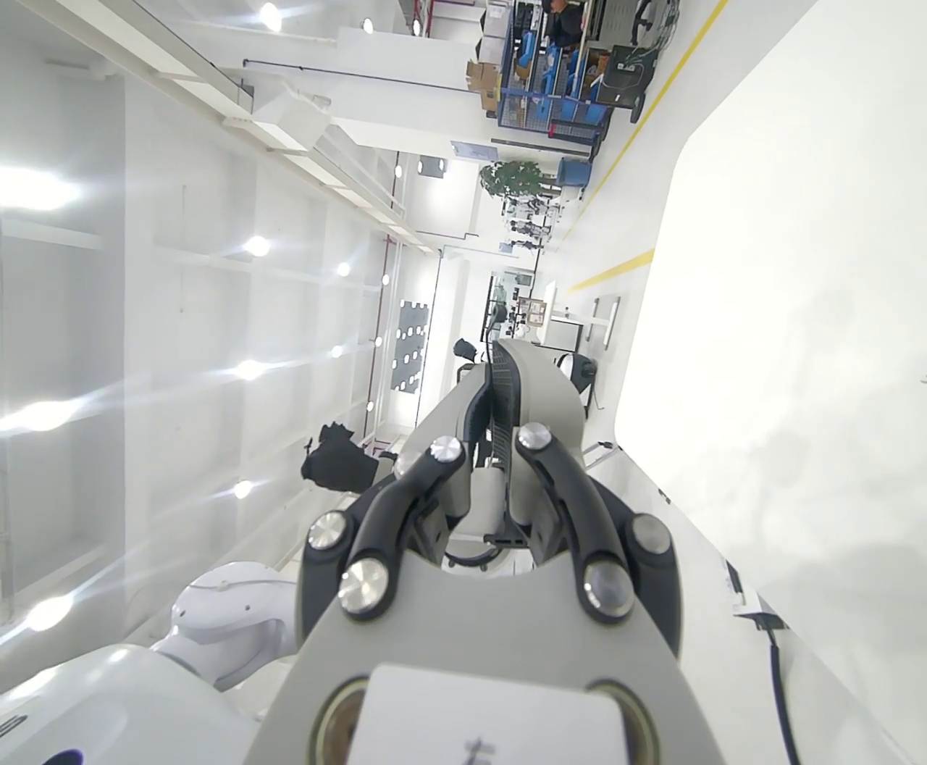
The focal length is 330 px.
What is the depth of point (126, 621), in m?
3.611
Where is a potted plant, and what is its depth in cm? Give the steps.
Location: (518, 177)
Edges: (479, 179), (546, 176)
Size in pixels = √((546 - 479)² + (179 - 176)²) = 67 px
Real size ≈ 103.1 cm
Depth = focal length · real size / size in pixels = 330 · 103.1 / 67 = 507.8 cm
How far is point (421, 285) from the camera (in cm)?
738.3
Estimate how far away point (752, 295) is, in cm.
35.7
